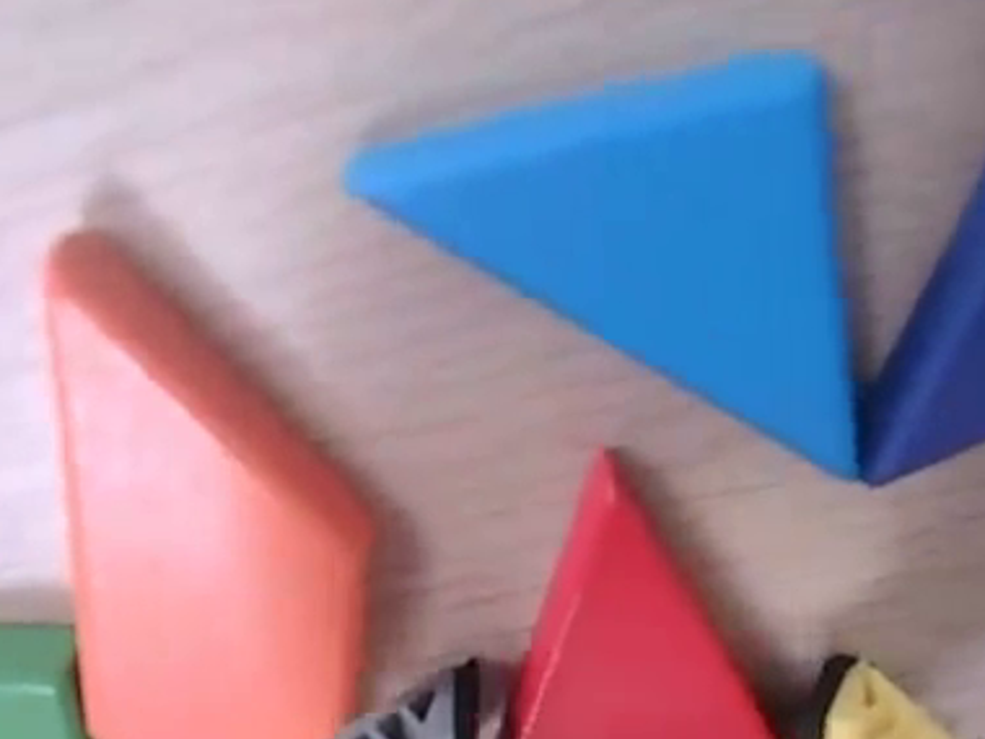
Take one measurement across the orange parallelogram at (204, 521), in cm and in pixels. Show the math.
Actual span ≈ 2.5 cm
Edge pixels: (65, 534), (370, 507)
Span in pixels = √((370 − 65)² + (534 − 507)²) = 306 px
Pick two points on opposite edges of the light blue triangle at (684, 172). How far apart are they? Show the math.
Actual span ≈ 2.2 cm
Edge pixels: (593, 333), (751, 56)
Span in pixels = √((751 − 593)² + (333 − 56)²) = 319 px
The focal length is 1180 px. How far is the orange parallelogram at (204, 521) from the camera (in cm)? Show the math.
Depth = focal length × actual span ÷ span in pixels = 1180 × 2.5 ÷ 306 = 9.6 cm
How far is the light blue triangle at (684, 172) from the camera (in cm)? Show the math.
Depth = focal length × actual span ÷ span in pixels = 1180 × 2.2 ÷ 319 = 8.1 cm
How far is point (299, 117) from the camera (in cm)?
8.5
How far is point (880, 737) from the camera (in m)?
0.108
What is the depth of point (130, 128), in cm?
8.5
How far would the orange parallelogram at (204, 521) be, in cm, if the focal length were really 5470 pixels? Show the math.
Depth = focal length × actual span ÷ span in pixels = 5470 × 2.5 ÷ 306 = 44.7 cm
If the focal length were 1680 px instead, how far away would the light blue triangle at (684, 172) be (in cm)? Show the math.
Depth = focal length × actual span ÷ span in pixels = 1680 × 2.2 ÷ 319 = 11.6 cm
